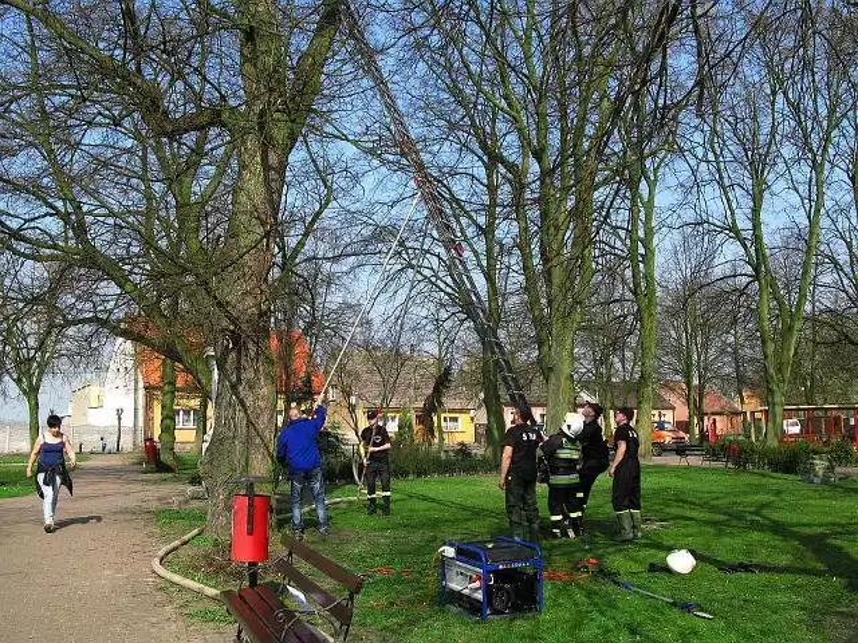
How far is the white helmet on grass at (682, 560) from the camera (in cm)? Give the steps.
Opposite edges: (665, 561), (696, 561)
True size ≈ 32.6 cm
Apparent size = 696 − 665 = 31 px
Focal length ≈ 950 px
Distance = focal length × true size ÷ apparent size = 950 × 32.6 ÷ 31 = 999.0 cm
